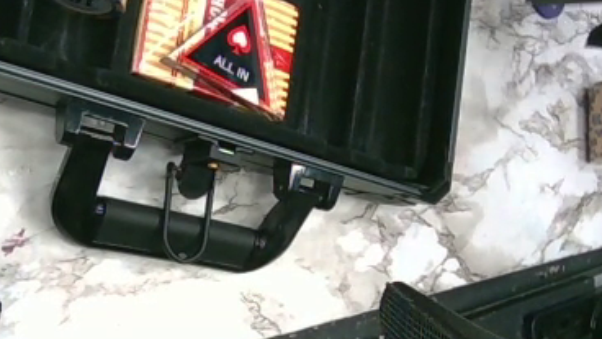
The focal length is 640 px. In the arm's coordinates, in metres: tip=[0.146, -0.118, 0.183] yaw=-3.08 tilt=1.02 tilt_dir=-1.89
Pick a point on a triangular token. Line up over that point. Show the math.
Triangular token: at (228, 54)
Spot straight below the gripper: (6, 269)
Gap right in the image ≈ 0.100 m
Gap up in the image ≈ 0.107 m
Image right, in the arm's axes = (cos(yaw), sin(yaw)) = (cos(-3.08), sin(-3.08)) = (-0.998, -0.062)
Image up, in the arm's axes = (-sin(yaw), cos(yaw)) = (0.062, -0.998)
Move = gap right * image right + gap up * image up = 0.100 * (-0.998, -0.062) + 0.107 * (0.062, -0.998) = (-0.093, -0.113) m
New position = tip + move = (0.146, -0.118) + (-0.093, -0.113) = (0.053, -0.231) m
Distance to move = sqrt((-0.093)^2 + (-0.113)^2) = 0.146 m
Lined up before the move (within 0.02 m)? 0.146 >= 0.02, so no
